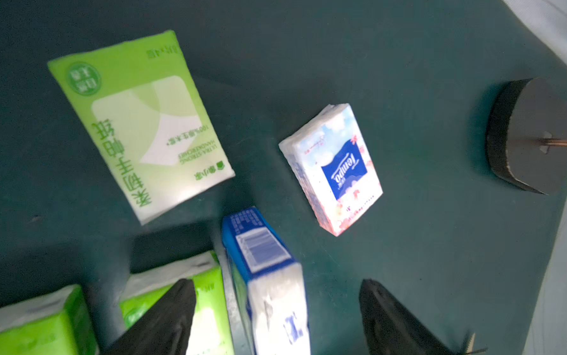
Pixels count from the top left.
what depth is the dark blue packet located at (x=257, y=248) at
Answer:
Roughly 3.9 inches
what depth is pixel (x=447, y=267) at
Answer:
Roughly 10.6 inches
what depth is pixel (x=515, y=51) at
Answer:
Roughly 10.0 inches
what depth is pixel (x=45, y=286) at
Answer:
Roughly 4.4 inches
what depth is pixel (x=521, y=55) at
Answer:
Roughly 10.3 inches
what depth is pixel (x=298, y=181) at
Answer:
Roughly 6.2 inches
